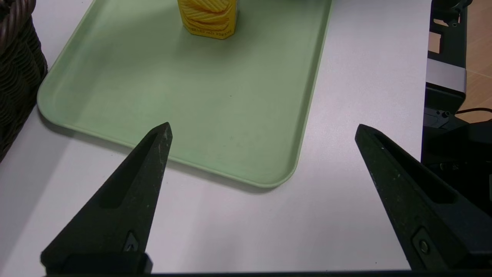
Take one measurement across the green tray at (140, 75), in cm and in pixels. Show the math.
True span ≈ 27.4 cm
Edges: (67, 43), (311, 97)
Span in pixels = sqrt((311 - 67)^2 + (97 - 43)^2) = 250 px
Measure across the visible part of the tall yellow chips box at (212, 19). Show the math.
True span ≈ 6.1 cm
Edges: (182, 19), (236, 19)
Span in pixels = 236 - 182 = 54 px
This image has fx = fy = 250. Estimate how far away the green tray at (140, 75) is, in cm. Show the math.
Depth = focal length * true span / span in pixels = 250 * 27.4 / 250 = 27.4 cm
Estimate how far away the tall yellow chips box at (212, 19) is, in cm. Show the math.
Depth = focal length * true span / span in pixels = 250 * 6.1 / 54 = 28.2 cm
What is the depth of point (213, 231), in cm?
23.6
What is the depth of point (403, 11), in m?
0.339
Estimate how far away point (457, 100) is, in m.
0.423
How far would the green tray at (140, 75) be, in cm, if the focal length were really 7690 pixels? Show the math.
Depth = focal length * true span / span in pixels = 7690 * 27.4 / 250 = 842.8 cm
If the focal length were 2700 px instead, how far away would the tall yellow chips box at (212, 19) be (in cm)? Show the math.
Depth = focal length * true span / span in pixels = 2700 * 6.1 / 54 = 305.0 cm
